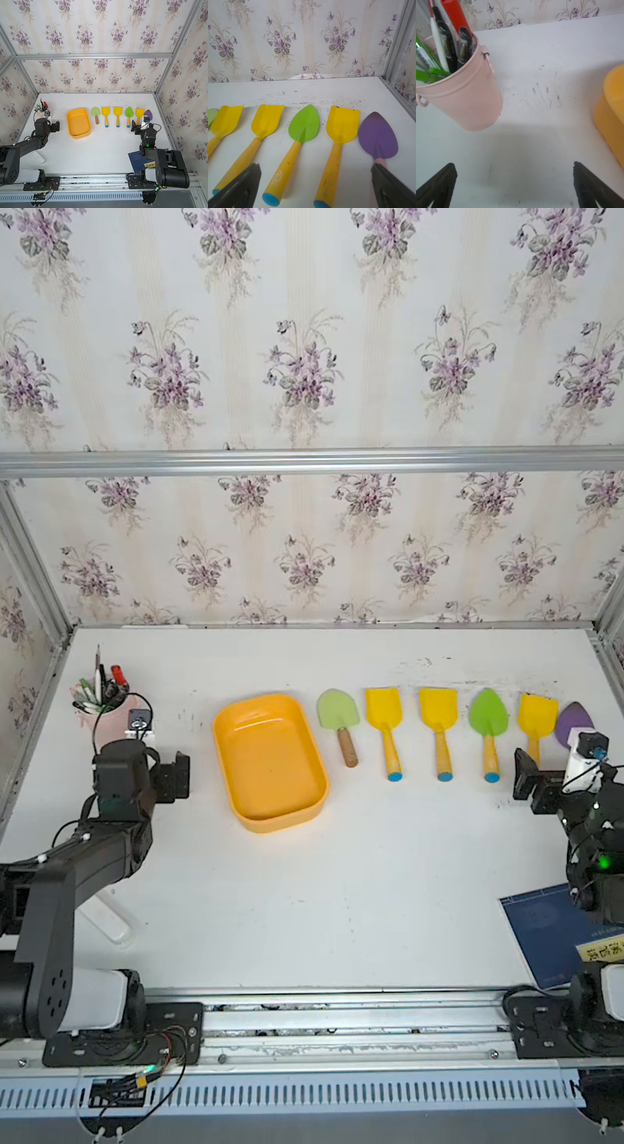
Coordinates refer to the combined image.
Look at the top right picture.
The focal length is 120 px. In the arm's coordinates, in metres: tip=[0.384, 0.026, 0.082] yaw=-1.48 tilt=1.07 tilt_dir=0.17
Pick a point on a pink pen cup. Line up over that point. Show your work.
Pink pen cup: at (467, 100)
Spot straight below the gripper: (524, 175)
Gap right in the image ≈ -0.061 m
Gap up in the image ≈ 0.072 m
Image right, in the arm's axes = (cos(yaw), sin(yaw)) = (cos(-1.48), sin(-1.48)) = (0.091, -0.996)
Image up, in the arm's axes = (-sin(yaw), cos(yaw)) = (0.996, 0.091)
Move = gap right × image right + gap up × image up = -0.061 × (0.091, -0.996) + 0.072 × (0.996, 0.091) = (0.066, 0.067) m
Target = tip + move = (0.384, 0.026) + (0.066, 0.067) = (0.450, 0.093) m
Length of the move = √(0.066² + 0.067²) = 0.094 m
Lined up already (within 0.02 m)? 0.094 ≥ 0.02, so no
